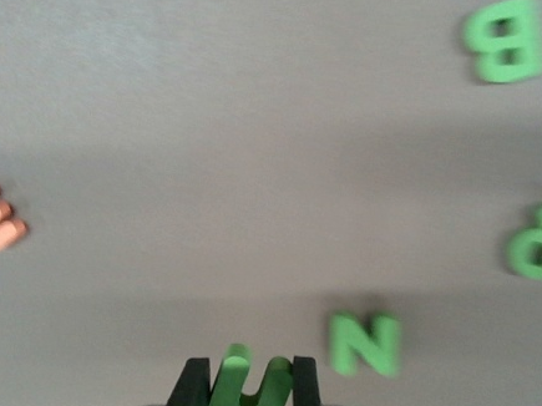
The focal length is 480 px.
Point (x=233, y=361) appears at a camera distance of 14.9 centimetres.
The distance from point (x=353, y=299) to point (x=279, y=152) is 8.0 centimetres.
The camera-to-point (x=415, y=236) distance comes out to 22.4 centimetres.
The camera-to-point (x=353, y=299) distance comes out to 23.5 centimetres.
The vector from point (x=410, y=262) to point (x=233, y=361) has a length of 11.2 centimetres.
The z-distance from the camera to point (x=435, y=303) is 23.1 centimetres.
